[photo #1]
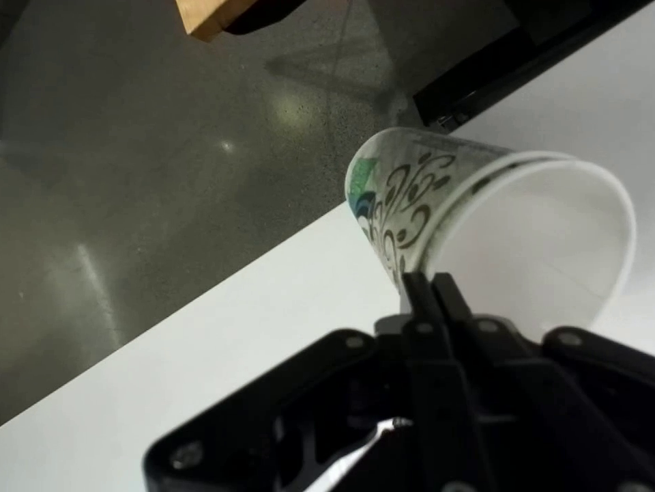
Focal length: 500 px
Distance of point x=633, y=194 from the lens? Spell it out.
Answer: Twenty-four centimetres
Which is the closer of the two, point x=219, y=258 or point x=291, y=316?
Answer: Point x=291, y=316
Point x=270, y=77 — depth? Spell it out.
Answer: One hundred forty-six centimetres
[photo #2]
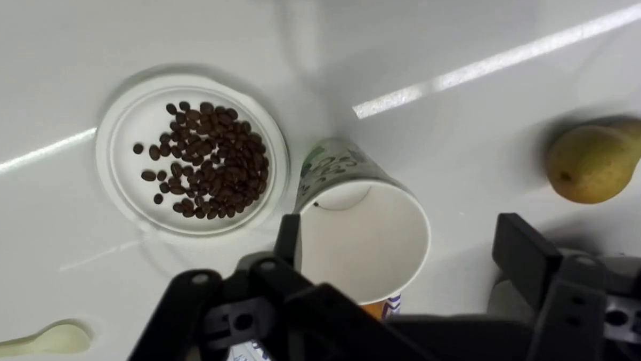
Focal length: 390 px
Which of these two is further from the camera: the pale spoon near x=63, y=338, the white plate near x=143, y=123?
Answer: The pale spoon
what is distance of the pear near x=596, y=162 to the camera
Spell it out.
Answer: Thirty centimetres
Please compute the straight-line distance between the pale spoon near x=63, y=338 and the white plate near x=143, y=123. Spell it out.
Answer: Twenty-five centimetres
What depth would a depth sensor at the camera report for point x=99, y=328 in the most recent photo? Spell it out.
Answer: Forty centimetres
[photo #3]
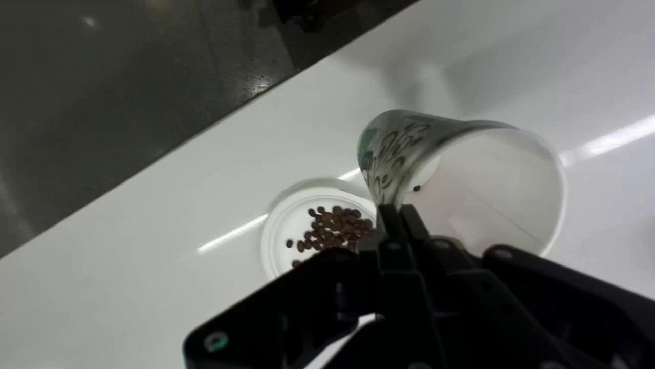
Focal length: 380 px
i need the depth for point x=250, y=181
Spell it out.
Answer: Thirty-nine centimetres
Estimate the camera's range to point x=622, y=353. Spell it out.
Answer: Nine centimetres
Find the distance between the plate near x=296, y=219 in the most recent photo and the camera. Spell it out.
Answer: Thirty-eight centimetres
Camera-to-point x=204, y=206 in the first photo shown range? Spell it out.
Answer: One hundred sixty-four centimetres
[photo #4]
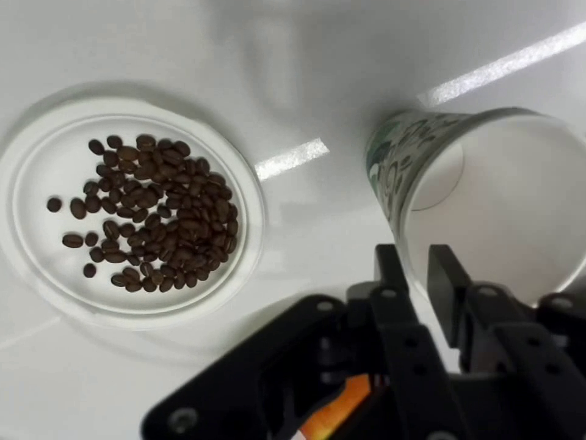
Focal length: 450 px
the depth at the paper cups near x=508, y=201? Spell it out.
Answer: Twenty-two centimetres
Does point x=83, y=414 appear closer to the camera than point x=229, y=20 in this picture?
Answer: No
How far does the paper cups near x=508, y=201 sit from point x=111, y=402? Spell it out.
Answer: Thirty-one centimetres
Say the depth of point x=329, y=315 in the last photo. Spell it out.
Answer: Twelve centimetres
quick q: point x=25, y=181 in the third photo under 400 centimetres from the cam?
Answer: Yes
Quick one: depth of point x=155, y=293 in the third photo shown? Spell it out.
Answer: Forty-seven centimetres
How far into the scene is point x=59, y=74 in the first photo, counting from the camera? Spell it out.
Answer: Two hundred five centimetres
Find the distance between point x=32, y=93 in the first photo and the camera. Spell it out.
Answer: Two hundred sixteen centimetres
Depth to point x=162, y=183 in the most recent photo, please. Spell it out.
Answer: Twenty-eight centimetres
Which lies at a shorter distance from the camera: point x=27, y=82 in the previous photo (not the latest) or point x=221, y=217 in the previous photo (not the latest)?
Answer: Point x=221, y=217 in the previous photo (not the latest)
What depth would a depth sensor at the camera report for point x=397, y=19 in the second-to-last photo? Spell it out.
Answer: Thirty-two centimetres
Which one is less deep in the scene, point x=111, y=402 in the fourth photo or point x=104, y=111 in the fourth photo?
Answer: Point x=104, y=111 in the fourth photo
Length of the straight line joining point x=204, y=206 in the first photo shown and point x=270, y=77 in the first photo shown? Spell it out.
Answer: Forty-seven centimetres
